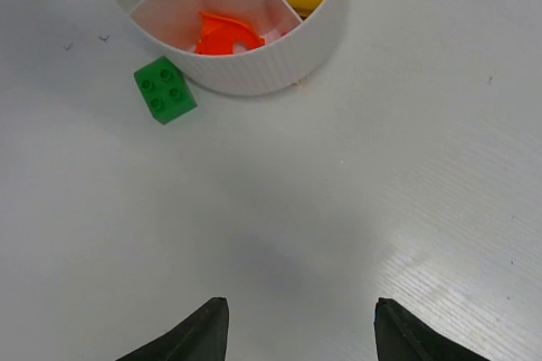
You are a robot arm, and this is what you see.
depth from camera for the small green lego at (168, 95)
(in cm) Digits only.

32.9

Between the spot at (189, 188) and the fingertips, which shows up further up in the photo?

the spot at (189, 188)

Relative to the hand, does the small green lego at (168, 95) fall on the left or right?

left

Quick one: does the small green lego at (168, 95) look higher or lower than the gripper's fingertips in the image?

higher

